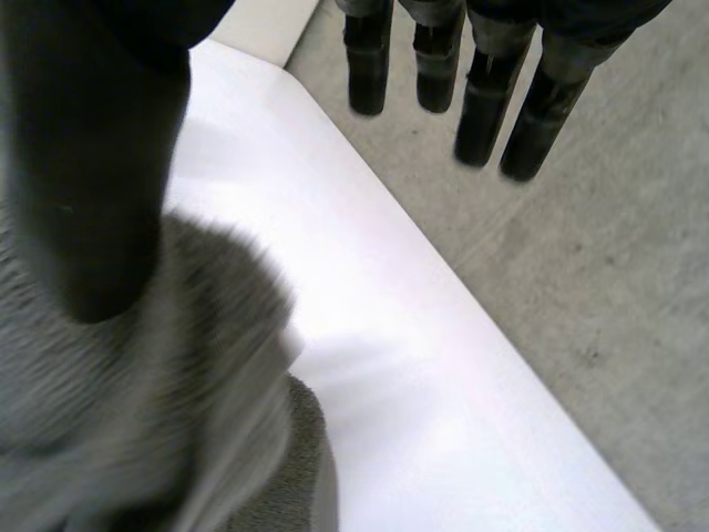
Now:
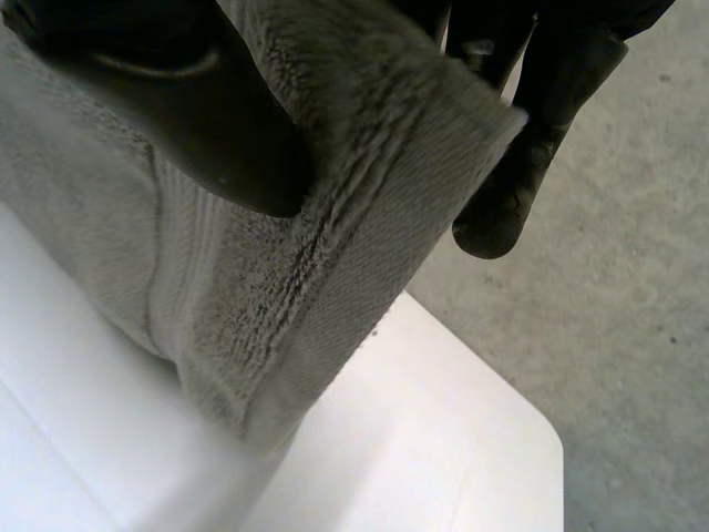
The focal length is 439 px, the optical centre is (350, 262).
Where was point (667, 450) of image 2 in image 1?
out of view
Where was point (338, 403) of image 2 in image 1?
out of view
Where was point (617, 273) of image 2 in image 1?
out of view
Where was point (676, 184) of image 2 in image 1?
out of view
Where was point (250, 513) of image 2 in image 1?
out of view
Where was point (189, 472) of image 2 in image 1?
out of view
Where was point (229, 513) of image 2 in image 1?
out of view
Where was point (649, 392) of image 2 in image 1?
out of view
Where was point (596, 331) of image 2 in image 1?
out of view
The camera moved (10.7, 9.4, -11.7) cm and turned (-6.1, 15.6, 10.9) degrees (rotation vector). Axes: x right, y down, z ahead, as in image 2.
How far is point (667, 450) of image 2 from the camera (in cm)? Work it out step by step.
In image 1: out of view, so can't triangulate
Depth ~ 61.4 cm
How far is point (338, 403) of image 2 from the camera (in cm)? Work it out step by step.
In image 1: out of view, so can't triangulate
Depth ~ 44.4 cm
